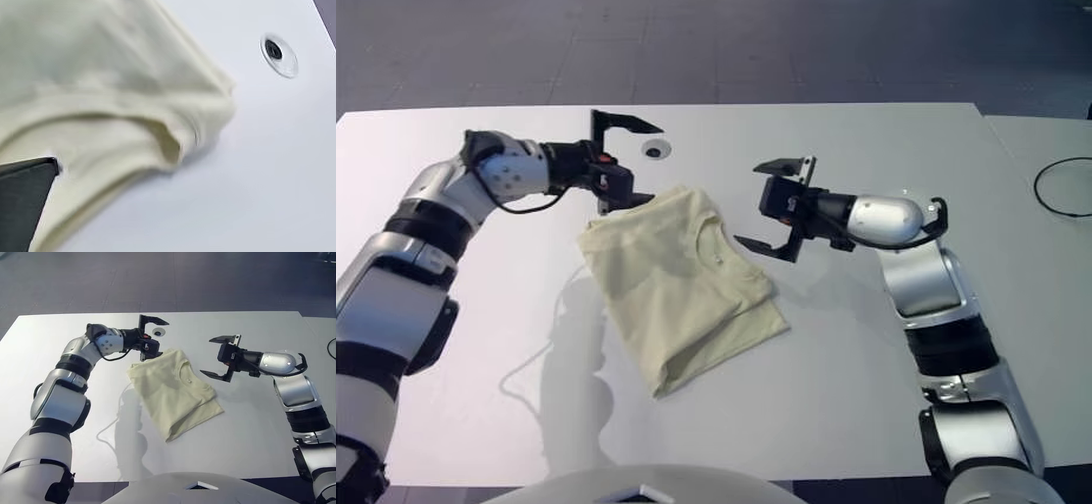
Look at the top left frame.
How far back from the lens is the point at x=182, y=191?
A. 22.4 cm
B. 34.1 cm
A
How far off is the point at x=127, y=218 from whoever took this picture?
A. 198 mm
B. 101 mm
A
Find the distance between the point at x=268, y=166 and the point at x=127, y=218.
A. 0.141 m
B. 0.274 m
A
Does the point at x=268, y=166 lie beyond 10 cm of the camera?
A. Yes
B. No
A
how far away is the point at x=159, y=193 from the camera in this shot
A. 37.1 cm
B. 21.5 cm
B
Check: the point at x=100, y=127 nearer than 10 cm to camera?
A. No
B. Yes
A
